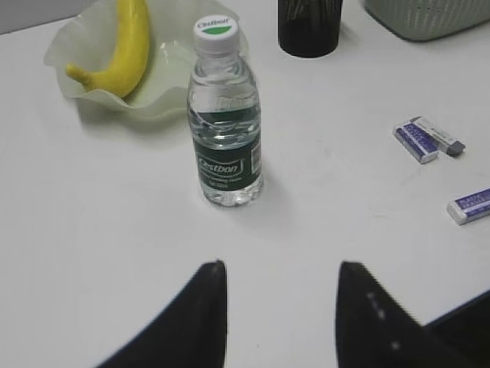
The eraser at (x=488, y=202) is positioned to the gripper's right.
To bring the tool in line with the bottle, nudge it left.
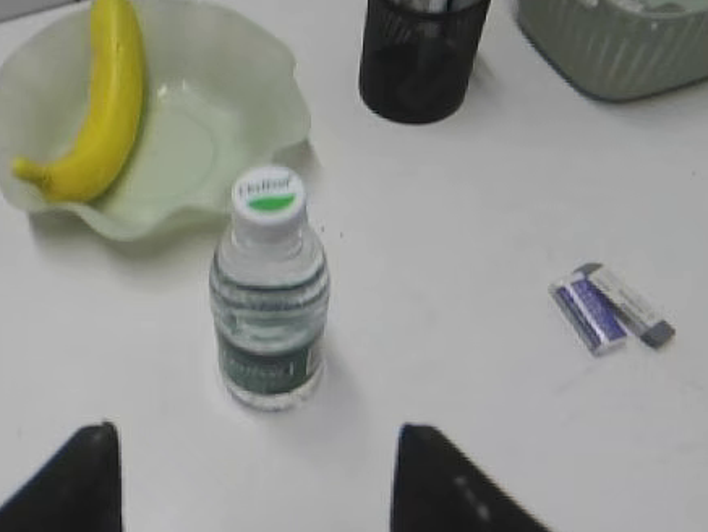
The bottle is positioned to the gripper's right.
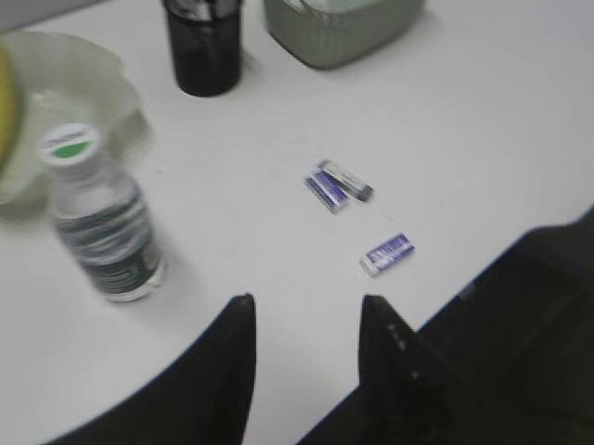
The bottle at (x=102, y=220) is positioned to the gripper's left.
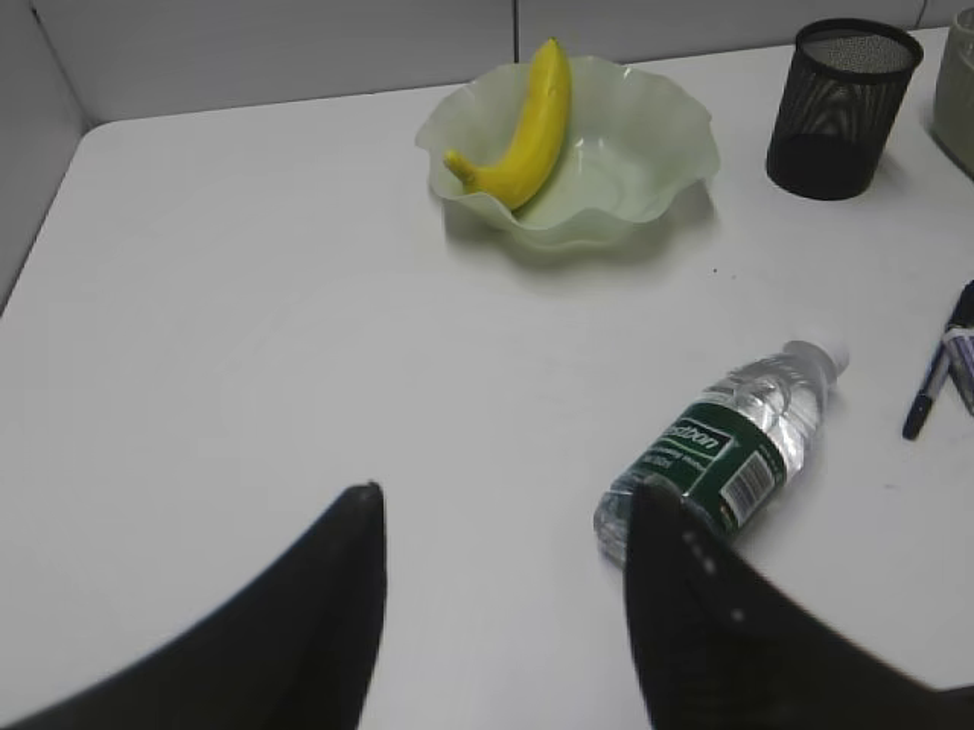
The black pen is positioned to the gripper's right.
